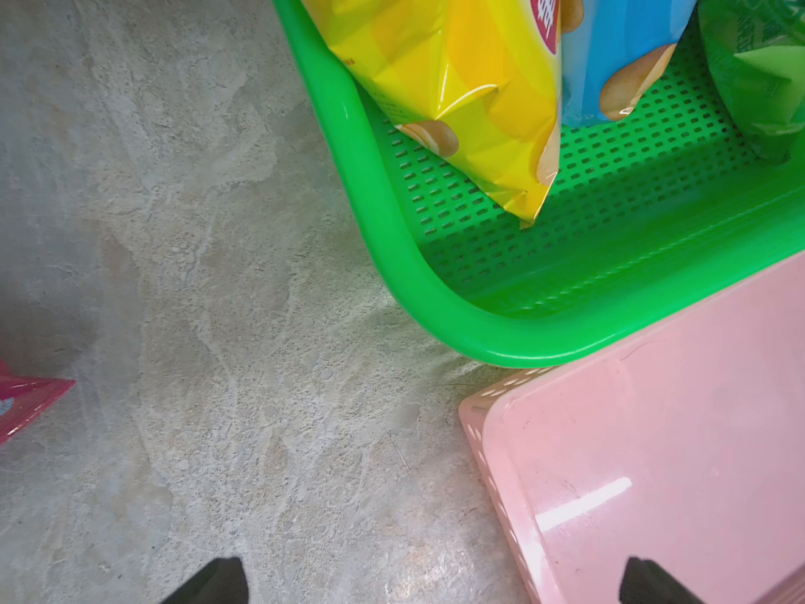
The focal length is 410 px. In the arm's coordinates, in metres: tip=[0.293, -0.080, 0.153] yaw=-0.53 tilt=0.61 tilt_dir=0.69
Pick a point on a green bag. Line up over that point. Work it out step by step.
Green bag: at (785, 13)
Where the gripper would land: (380, 459)
Error right in the image ≈ 0.197 m
Error up in the image ≈ 0.217 m
Image right, in the arm's axes = (cos(yaw), sin(yaw)) = (cos(-0.53), sin(-0.53)) = (0.863, -0.506)
Image up, in the arm's axes = (-sin(yaw), cos(yaw)) = (0.506, 0.863)
Move = error right · image right + error up · image up = 0.197 · (0.863, -0.506) + 0.217 · (0.506, 0.863) = (0.280, 0.088) m
New position = tip + move = (0.293, -0.080) + (0.280, 0.088) = (0.573, 0.008) m
Length of the move = √(0.280² + 0.088²) = 0.294 m
Lined up before the move (within 0.02 m)? 0.294 ≥ 0.02, so no
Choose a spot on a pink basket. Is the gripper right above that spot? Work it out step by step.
Pink basket: at (765, 447)
Where the gripper would land: (380, 459)
Error right in the image ≈ 0.271 m
Error up in the image ≈ -0.004 m
Image right, in the arm's axes = (cos(yaw), sin(yaw)) = (cos(-0.53), sin(-0.53)) = (0.863, -0.506)
Image up, in the arm's axes = (-sin(yaw), cos(yaw)) = (0.506, 0.863)
Move = error right · image right + error up · image up = 0.271 · (0.863, -0.506) + (-0.004) · (0.506, 0.863) = (0.232, -0.141) m
New position = tip + move = (0.293, -0.080) + (0.232, -0.141) = (0.525, -0.221) m
Length of the move = √(0.232² + (-0.141)²) = 0.271 m
Lined up (within 0.02 m)? 0.271 ≥ 0.02, so no
